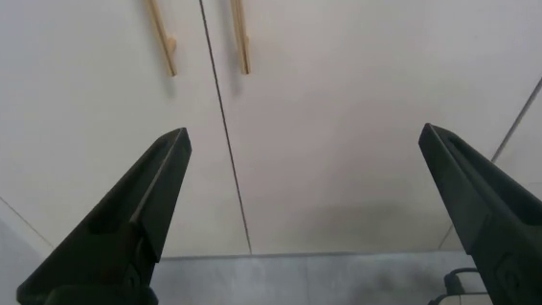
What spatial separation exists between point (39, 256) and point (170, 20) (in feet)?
1.95

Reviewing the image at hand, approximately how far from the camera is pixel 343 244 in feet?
2.10

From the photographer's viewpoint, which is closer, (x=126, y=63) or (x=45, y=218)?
(x=126, y=63)

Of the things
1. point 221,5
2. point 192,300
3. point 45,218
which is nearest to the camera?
point 221,5

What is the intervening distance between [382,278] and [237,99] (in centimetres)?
60.4

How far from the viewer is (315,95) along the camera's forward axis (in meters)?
0.39

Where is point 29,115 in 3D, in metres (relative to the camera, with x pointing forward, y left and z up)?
(0.399, 0.301, 0.046)

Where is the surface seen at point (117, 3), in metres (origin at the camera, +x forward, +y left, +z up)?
(0.307, 0.149, 0.145)

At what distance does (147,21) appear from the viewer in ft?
1.05

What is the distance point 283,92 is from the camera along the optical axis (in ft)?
1.25

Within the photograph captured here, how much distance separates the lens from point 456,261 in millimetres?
756

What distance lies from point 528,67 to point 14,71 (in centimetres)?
59.3

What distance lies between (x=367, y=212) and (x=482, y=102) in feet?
0.86

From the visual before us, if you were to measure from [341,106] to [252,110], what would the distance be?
0.373 ft

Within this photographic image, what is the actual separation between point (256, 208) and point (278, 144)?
16.0 cm

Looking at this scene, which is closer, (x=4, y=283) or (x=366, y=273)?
(x=4, y=283)

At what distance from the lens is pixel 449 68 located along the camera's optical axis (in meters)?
0.36

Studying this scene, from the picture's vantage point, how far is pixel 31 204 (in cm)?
52.4

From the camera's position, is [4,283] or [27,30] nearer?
[27,30]

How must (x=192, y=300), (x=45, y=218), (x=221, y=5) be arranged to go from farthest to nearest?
(x=192, y=300) > (x=45, y=218) > (x=221, y=5)

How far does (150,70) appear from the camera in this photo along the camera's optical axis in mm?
358

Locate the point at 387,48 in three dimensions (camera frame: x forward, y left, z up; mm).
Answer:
(341, -129, 116)

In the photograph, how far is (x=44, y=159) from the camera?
1.487 feet
